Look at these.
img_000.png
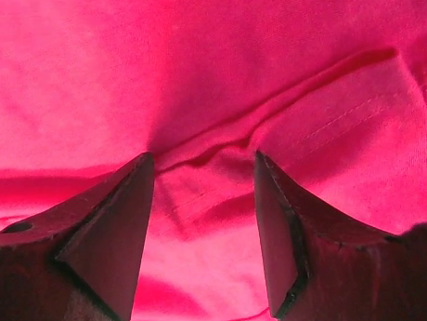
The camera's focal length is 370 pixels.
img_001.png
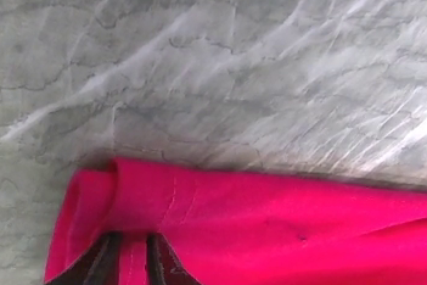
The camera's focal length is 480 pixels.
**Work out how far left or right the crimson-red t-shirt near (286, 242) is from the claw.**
52 mm to the right.

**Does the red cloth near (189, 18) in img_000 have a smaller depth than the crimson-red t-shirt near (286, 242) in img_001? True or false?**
True.

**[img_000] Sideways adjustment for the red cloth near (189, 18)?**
3 mm to the left.

